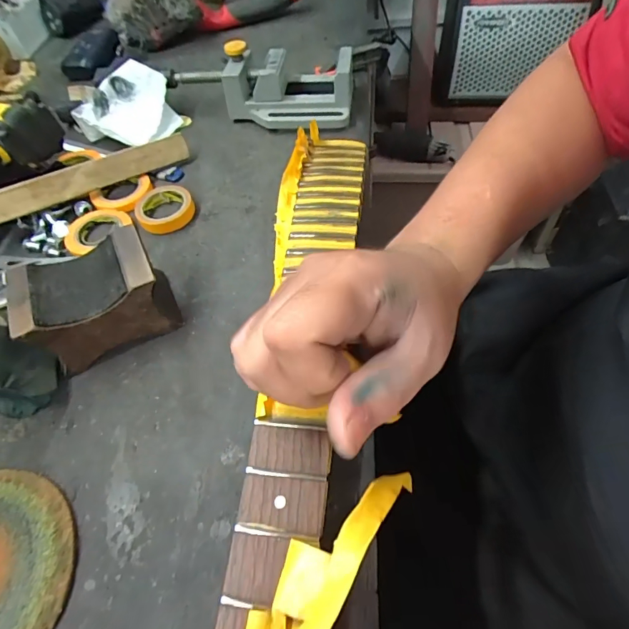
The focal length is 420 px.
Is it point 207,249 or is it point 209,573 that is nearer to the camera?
point 209,573

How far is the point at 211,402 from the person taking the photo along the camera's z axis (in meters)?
0.286

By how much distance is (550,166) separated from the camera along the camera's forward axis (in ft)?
0.988

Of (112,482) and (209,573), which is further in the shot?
(112,482)

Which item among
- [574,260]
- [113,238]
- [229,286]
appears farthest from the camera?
[574,260]

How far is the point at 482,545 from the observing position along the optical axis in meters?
0.356

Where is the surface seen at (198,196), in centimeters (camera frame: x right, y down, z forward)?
(-11.2, -11.4, 40.8)

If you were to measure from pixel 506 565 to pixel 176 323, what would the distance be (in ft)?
1.066

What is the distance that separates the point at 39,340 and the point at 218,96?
14.49 inches

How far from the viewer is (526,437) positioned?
37.2 centimetres

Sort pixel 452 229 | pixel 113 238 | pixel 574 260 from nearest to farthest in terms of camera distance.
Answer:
1. pixel 452 229
2. pixel 113 238
3. pixel 574 260

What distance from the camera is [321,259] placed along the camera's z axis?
0.195 meters

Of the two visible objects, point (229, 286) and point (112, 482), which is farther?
point (229, 286)

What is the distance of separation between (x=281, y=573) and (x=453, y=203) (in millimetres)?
235

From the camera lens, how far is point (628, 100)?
281 millimetres

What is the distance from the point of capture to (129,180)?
1.405 ft

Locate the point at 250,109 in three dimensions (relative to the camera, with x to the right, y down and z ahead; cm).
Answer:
(-7.0, -22.3, 45.9)

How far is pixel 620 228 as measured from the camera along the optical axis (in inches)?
36.23

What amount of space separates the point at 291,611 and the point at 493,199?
0.256 m

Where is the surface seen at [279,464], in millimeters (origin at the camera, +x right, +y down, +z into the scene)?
(-19, 82, 231)

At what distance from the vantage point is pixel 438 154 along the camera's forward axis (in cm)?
95.3

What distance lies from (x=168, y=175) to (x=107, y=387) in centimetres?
23.1

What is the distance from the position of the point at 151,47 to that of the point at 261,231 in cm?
42.8
